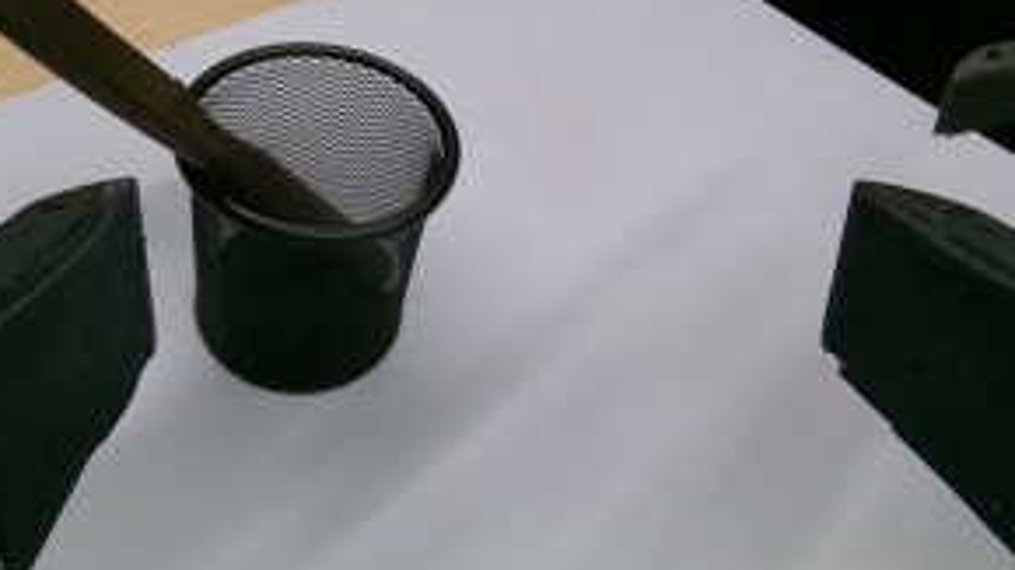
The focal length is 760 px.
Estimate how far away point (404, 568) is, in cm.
25.3
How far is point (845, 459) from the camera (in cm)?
31.5
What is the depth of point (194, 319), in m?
0.299
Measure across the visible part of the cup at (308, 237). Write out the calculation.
Real size ≈ 12.5 cm
Edge pixels: (288, 388), (334, 48)
Size in the image = √((334 − 288)² + (388 − 48)²) = 343 px
